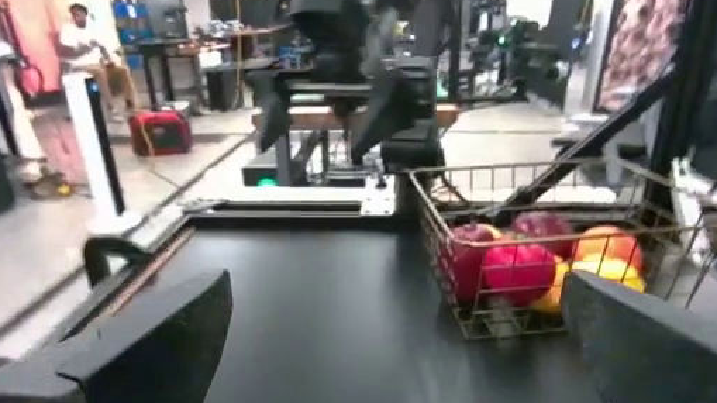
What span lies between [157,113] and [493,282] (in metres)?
4.65

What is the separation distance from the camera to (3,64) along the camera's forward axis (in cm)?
376.6

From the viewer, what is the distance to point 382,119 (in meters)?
0.38

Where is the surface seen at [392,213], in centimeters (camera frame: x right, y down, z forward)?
(5.3, 1.9, 71.5)

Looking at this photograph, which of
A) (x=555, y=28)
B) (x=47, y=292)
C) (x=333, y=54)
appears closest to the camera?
(x=333, y=54)

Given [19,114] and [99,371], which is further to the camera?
[19,114]

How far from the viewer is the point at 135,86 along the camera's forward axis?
196.42 inches

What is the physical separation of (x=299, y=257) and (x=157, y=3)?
5392 millimetres

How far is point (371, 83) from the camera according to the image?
37.6 centimetres

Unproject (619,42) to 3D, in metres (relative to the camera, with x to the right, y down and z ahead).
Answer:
(2.188, -1.329, 3.825)

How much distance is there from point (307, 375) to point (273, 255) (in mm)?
245

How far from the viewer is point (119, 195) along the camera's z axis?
298.9 centimetres

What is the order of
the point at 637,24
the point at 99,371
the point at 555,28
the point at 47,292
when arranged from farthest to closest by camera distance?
1. the point at 555,28
2. the point at 637,24
3. the point at 47,292
4. the point at 99,371

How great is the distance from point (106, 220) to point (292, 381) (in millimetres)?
3032

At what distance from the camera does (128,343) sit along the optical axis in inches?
2.68

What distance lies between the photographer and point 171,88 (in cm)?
524.5

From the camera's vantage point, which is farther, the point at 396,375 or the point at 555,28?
the point at 555,28

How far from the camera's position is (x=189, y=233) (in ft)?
2.36

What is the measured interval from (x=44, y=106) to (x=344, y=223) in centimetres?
428.8

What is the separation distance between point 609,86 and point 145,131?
4310 millimetres

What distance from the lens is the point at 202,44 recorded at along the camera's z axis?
17.016 feet

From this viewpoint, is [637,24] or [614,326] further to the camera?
[637,24]

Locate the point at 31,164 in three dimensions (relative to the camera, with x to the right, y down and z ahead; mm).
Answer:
(-2852, -325, 3972)
